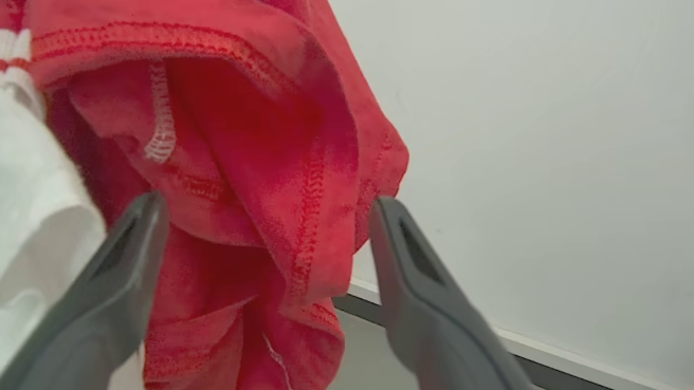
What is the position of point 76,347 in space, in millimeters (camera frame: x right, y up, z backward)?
(-38, -22, -68)

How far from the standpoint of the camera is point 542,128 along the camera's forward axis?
62.2 cm

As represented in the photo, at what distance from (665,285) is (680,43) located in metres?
0.28

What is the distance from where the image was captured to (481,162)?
0.67 m

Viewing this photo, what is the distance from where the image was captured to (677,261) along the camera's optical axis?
623 millimetres

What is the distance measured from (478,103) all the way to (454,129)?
46 millimetres

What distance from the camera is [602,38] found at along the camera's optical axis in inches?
21.97

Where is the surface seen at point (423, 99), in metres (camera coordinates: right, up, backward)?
(0.094, 0.120, -0.667)

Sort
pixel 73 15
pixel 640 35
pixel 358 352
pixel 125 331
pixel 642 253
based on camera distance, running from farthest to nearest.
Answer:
pixel 358 352, pixel 642 253, pixel 640 35, pixel 73 15, pixel 125 331

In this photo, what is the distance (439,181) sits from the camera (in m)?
0.71

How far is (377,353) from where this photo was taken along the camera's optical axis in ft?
2.49

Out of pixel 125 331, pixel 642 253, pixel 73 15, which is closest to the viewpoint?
pixel 125 331

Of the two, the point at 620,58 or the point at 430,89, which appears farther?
the point at 430,89

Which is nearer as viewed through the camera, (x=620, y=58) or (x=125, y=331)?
(x=125, y=331)

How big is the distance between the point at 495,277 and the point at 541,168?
0.560 ft

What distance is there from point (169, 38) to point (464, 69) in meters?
0.57

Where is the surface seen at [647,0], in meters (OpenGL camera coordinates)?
(0.289, 0.189, -0.529)

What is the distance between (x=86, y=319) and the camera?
0.07m

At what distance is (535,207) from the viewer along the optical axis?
0.67m

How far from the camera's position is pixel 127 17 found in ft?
0.33

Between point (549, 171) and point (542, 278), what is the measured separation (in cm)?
14.9

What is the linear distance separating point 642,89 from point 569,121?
2.94 inches

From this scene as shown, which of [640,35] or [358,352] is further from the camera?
[358,352]
